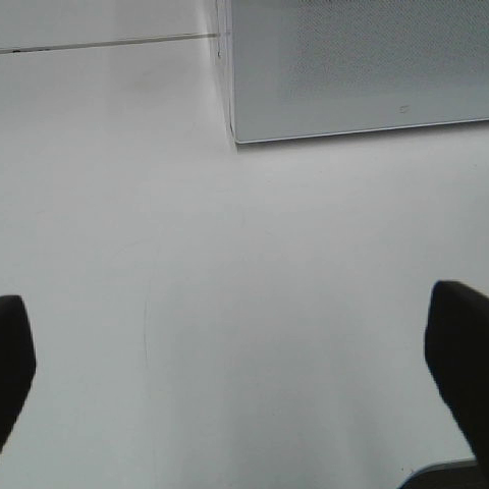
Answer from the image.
Prompt: what's the side-to-side gap from the fingers to the microwave at column 312, row 66
Tell me briefly.
Response: Maybe 8 centimetres to the right.

Prompt: wrist cam: the microwave at column 312, row 66 above or below the jaws' center line, how far
Tell me briefly.
Response: Should be 4 centimetres up.

Prompt: Quick one: depth of the microwave at column 312, row 66? Tell me briefly.
Response: About 45 centimetres.

